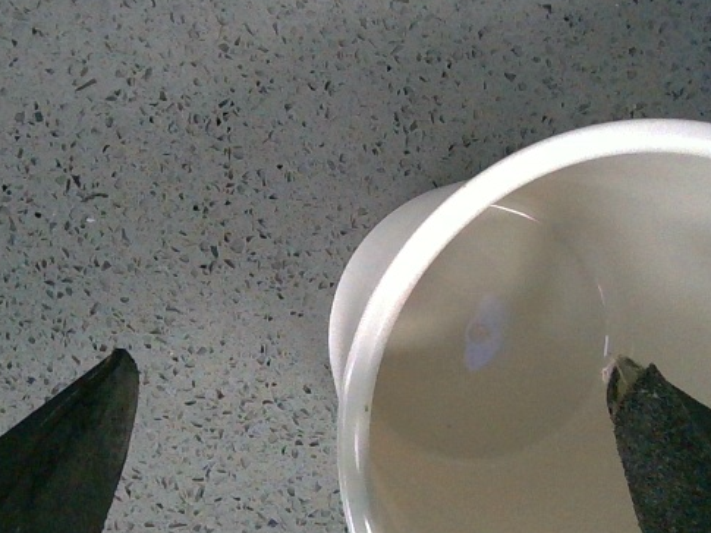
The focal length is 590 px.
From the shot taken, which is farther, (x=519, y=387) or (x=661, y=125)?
(x=519, y=387)

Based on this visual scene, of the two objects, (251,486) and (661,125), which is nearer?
(661,125)

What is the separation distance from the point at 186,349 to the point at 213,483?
0.039 m

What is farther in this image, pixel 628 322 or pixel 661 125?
pixel 628 322

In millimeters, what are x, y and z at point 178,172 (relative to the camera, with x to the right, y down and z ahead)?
(-49, -26, 157)

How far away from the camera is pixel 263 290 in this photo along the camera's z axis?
6.35 inches

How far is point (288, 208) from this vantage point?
0.528 feet

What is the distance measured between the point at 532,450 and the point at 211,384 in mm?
92

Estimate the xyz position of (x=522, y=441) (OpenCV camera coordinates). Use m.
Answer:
(0.047, 0.050, 0.170)

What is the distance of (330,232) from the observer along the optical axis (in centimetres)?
16.3

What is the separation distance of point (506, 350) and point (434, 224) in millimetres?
98

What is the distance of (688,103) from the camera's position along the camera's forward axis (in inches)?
6.79

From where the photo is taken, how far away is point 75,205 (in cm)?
15.4

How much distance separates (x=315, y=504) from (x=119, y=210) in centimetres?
9.9

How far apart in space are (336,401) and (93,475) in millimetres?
90

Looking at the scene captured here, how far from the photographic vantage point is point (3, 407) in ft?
0.510

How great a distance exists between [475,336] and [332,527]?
0.068 metres

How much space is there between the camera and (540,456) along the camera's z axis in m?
0.167

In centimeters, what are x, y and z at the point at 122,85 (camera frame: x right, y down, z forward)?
(-6.4, -5.0, 15.4)

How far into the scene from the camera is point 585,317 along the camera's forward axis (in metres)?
0.171

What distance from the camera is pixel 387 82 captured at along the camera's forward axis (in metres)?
0.162
